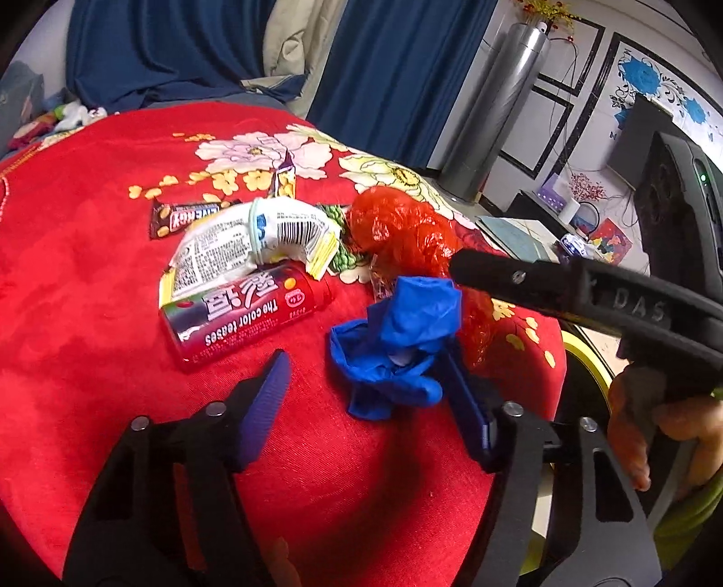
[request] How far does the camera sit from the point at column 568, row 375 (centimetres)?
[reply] 37.9 centimetres
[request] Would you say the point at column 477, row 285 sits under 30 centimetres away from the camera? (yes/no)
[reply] yes
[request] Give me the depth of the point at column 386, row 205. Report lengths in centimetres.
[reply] 18.4 centimetres
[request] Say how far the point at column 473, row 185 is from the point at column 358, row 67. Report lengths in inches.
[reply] 54.9 inches
